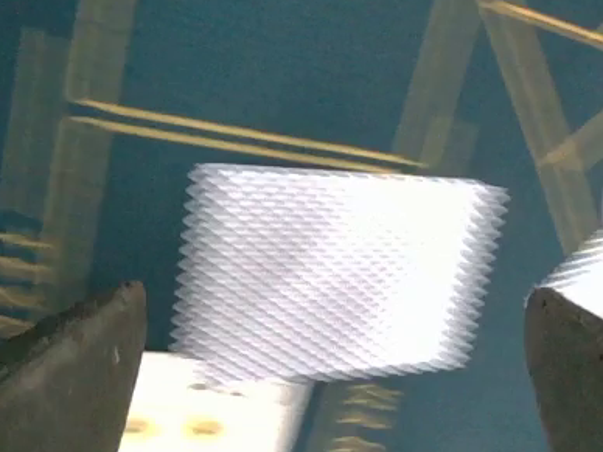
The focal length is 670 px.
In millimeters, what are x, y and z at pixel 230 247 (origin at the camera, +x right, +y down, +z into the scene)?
(-18, 6, 179)

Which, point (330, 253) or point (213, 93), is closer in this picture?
point (213, 93)

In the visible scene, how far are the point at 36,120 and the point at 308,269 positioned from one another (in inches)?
3.16

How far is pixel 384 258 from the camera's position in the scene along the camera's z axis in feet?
0.653

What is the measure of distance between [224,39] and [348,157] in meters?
0.046

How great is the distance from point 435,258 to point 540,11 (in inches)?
3.12

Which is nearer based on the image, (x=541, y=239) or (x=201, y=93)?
(x=201, y=93)

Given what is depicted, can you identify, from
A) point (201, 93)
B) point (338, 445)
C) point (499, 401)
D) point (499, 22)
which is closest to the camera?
point (201, 93)

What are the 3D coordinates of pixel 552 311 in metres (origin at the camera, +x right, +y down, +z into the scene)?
(0.049, 0.017, 0.127)

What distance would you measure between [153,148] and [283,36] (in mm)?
42

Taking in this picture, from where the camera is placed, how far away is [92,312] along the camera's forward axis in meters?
0.125

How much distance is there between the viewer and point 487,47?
18.8cm

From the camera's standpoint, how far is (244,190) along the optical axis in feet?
0.573

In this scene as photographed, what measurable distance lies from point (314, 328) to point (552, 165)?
93 millimetres

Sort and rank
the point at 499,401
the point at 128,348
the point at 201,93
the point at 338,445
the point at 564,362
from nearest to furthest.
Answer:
the point at 564,362 → the point at 128,348 → the point at 201,93 → the point at 338,445 → the point at 499,401

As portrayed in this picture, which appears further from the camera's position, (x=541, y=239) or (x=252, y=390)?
(x=541, y=239)

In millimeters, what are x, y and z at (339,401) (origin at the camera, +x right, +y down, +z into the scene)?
(12, 55, 211)

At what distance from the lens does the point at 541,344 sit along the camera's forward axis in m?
0.133

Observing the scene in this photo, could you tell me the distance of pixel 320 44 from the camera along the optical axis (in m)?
0.169

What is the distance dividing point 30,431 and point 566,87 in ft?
0.578

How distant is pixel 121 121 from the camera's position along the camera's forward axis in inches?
6.20

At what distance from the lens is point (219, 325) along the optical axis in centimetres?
18.5

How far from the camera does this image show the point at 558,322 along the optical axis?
123 millimetres
